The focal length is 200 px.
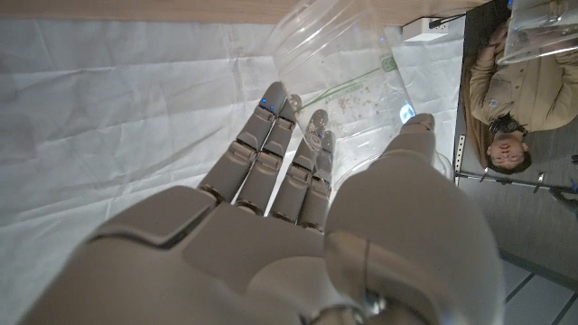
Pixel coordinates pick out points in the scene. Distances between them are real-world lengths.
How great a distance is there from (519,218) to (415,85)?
1.593m

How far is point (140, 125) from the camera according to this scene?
44.6cm

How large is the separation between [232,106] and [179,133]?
13.9cm

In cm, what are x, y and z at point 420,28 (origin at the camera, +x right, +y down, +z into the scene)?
(43.9, -44.7, 68.7)

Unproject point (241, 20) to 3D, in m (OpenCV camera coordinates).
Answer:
(-0.122, -0.333, 0.484)

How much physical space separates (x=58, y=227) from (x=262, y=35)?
1.980ft

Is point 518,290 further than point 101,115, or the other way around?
point 518,290

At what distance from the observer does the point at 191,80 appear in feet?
1.543

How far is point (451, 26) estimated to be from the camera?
0.784 metres

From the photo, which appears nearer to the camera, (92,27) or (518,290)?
(92,27)

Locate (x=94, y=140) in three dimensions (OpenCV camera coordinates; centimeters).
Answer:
(-41.4, -5.6, 42.0)

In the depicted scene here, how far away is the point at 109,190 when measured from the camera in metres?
0.444

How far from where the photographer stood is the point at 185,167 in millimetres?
495

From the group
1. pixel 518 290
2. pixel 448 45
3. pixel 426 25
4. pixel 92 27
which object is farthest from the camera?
pixel 518 290

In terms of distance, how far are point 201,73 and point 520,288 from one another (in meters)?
2.216

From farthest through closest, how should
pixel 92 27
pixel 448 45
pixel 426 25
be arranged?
1. pixel 448 45
2. pixel 426 25
3. pixel 92 27

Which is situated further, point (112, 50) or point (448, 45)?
point (448, 45)

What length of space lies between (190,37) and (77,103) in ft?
0.843

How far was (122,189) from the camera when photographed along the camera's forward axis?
0.453m

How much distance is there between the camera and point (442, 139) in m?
0.877

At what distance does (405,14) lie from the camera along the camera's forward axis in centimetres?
63.8

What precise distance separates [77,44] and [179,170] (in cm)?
28.3

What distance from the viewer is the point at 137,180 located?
0.461 meters
